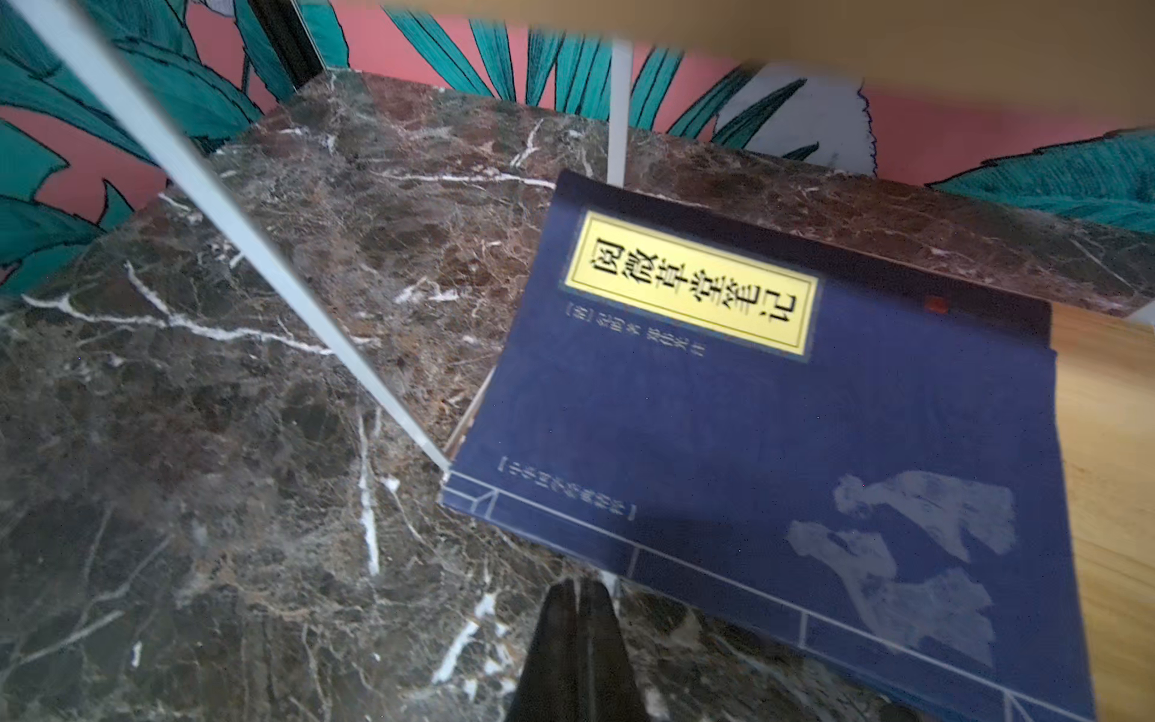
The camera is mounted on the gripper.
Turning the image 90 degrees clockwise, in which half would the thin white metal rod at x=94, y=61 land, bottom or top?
top
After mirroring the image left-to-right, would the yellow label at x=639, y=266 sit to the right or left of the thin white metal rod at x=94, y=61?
left
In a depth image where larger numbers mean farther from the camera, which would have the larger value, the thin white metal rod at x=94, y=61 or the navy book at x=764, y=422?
the navy book
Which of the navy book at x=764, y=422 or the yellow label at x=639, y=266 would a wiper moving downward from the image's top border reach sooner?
the yellow label
